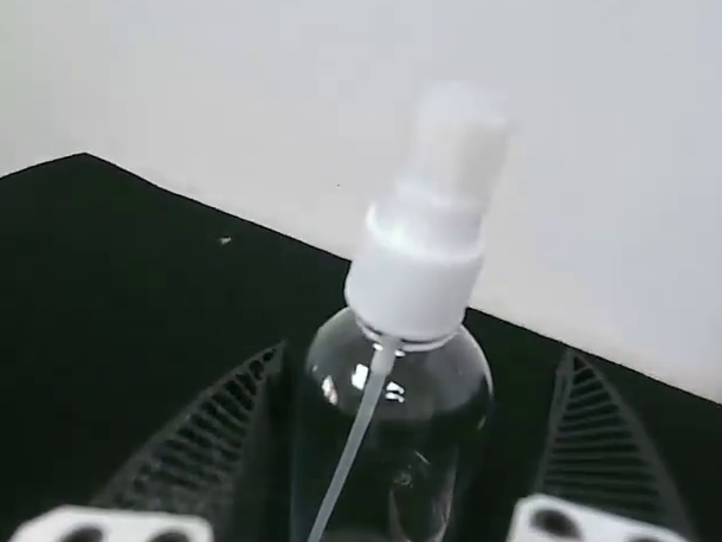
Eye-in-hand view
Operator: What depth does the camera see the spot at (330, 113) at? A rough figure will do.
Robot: Its depth is about 31 cm.
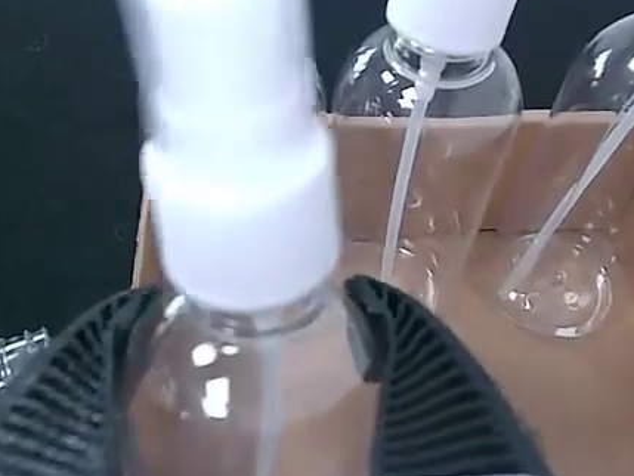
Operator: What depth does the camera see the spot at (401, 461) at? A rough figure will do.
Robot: Its depth is about 9 cm.
